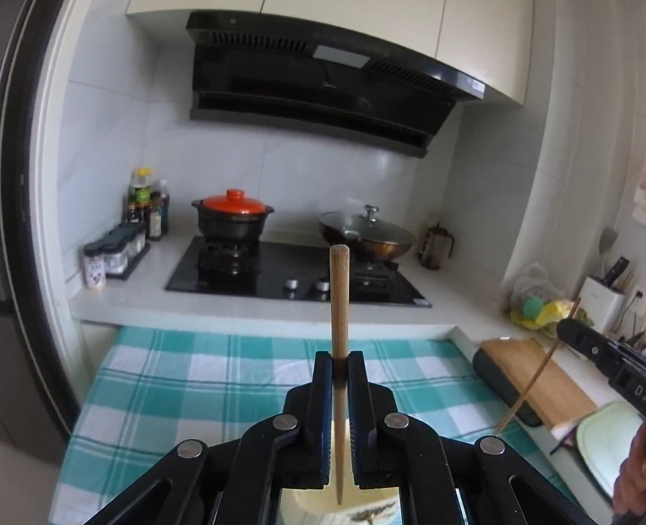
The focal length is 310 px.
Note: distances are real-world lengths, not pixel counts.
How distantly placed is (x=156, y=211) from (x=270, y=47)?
660 mm

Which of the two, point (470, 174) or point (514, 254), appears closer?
point (514, 254)

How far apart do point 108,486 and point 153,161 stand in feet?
3.487

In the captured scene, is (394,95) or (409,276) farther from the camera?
(409,276)

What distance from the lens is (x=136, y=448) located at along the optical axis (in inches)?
13.85

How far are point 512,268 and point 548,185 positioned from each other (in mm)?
320

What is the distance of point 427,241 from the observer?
1.264m

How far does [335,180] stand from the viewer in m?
1.188

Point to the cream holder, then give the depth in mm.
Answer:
(338, 520), 251 mm

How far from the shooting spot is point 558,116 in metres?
0.718

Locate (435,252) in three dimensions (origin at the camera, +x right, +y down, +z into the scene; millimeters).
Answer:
(475, -46, 1244)

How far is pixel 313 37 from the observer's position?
0.655m

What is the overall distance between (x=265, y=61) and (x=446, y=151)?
2.782 ft

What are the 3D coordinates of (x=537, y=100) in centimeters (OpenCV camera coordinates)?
(70.5, -55.9, 74.1)

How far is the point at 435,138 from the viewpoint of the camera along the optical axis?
1.194m

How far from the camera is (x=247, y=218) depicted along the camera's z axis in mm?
837

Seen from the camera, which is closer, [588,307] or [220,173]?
[588,307]

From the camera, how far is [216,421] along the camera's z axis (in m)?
0.452
